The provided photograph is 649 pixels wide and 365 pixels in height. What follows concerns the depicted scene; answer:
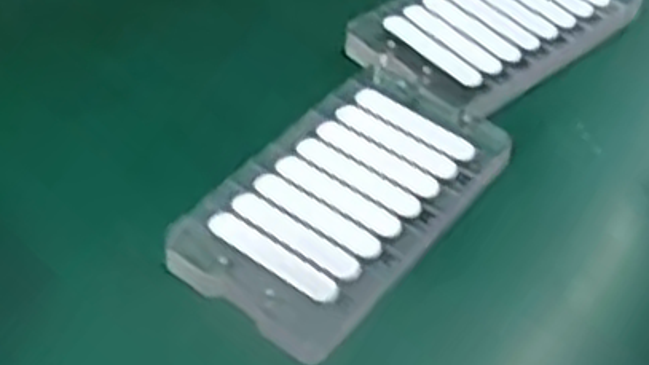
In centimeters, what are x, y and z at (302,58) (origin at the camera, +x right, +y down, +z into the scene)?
(-0.9, -5.2, 45.3)

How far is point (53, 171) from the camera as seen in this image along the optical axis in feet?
1.33

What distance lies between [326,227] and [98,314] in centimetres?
8.6

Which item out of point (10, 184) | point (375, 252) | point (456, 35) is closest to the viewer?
point (375, 252)

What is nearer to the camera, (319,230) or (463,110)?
(319,230)

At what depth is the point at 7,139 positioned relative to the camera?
0.41m

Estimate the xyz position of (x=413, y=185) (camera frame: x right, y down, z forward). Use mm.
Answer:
(32, 1, 380)

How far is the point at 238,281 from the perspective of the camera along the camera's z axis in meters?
0.35

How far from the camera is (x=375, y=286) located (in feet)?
1.14

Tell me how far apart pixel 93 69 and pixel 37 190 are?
7.0cm

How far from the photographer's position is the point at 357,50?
43.7cm

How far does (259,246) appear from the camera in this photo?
35.7 cm

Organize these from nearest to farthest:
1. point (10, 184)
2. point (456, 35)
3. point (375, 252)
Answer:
1. point (375, 252)
2. point (10, 184)
3. point (456, 35)

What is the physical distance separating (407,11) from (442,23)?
16mm

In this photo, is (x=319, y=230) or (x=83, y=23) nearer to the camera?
(x=319, y=230)

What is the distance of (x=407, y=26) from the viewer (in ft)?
1.44

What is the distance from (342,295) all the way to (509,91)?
0.12 meters

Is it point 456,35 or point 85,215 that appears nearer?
point 85,215

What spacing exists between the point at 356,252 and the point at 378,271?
0.01 metres

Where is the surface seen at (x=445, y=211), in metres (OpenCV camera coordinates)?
(0.042, 0.010, 0.376)

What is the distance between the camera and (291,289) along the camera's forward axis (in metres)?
0.35

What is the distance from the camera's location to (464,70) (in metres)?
0.42

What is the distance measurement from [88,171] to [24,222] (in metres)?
0.03
